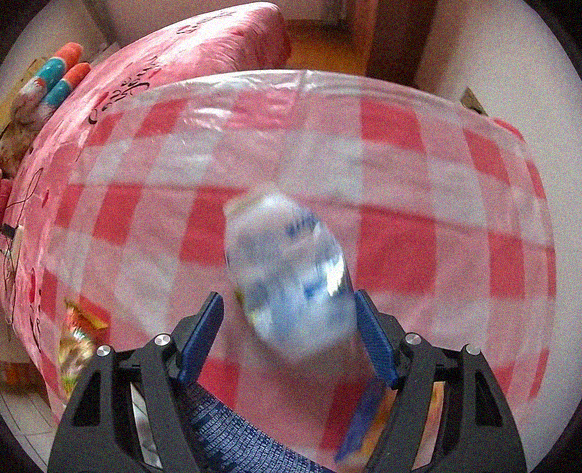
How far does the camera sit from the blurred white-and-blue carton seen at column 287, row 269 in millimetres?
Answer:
Its depth is about 106 mm.
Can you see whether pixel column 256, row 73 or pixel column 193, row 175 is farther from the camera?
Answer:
Looks like pixel column 256, row 73.
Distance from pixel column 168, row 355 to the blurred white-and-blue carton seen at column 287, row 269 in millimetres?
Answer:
Approximately 66 mm.
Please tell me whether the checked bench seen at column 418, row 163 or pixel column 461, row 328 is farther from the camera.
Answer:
The checked bench seen at column 418, row 163 is the farther one.
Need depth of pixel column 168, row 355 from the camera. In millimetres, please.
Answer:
About 66 mm from the camera.
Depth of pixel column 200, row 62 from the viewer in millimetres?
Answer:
Estimated at 390 mm.
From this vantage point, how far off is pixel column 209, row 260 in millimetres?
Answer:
It's roughly 135 mm from the lens.
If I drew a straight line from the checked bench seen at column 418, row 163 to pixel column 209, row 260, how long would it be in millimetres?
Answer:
I'd say 168 mm.
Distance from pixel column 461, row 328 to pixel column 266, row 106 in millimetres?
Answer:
Roughly 232 mm in a straight line.
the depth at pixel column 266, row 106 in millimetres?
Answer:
170 mm from the camera.
